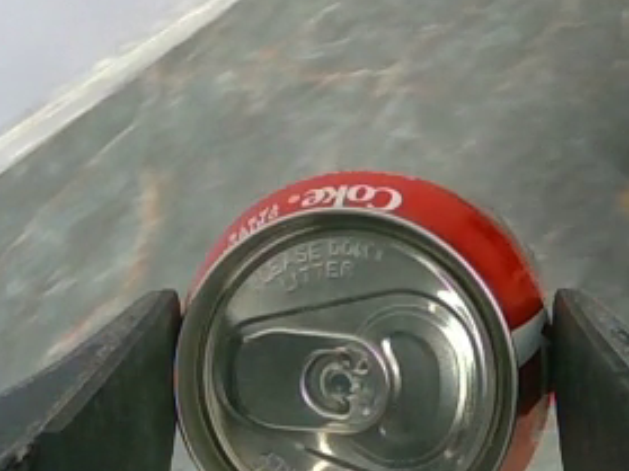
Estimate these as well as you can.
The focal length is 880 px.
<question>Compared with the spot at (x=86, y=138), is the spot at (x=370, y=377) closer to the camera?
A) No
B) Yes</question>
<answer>B</answer>
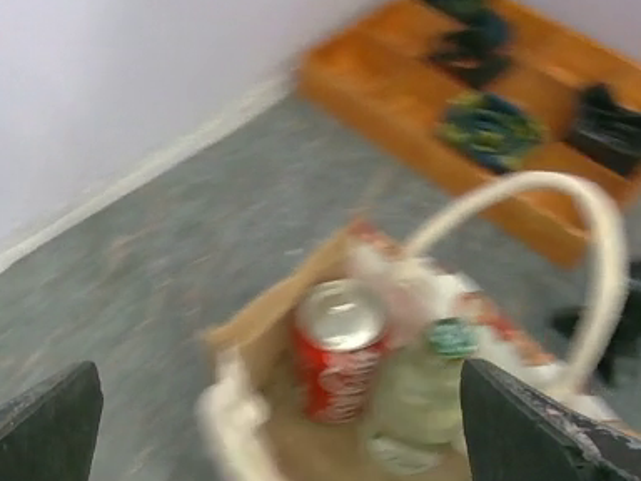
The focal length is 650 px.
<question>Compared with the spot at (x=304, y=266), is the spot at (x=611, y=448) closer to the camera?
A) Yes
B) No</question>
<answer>A</answer>
